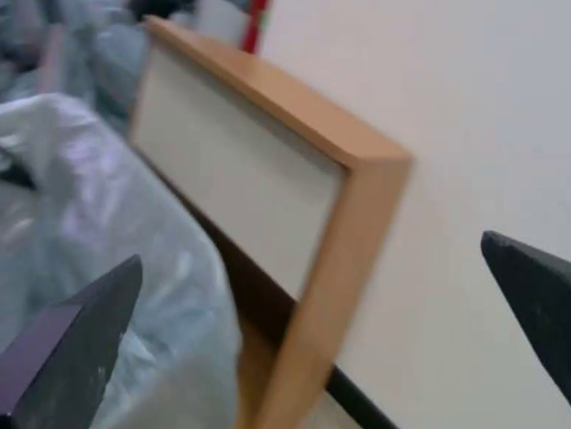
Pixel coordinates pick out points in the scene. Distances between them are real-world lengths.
**So how far is point <525, 190> from point <291, 159>?**
44.7 cm

**Can you measure point <260, 211> to point <518, 141>?**
47.1 cm

**Estimate how far from the lens point <525, 190> is.**
63.3 cm

**Not the pixel distance, the real one: how far is point <445, 0> from point <390, 345>?**
54.1 cm

**So which is further, point <390, 345> or point <264, 233>?**
point <390, 345>

**150 cm — is point <445, 0> closer than that to the camera?**
yep

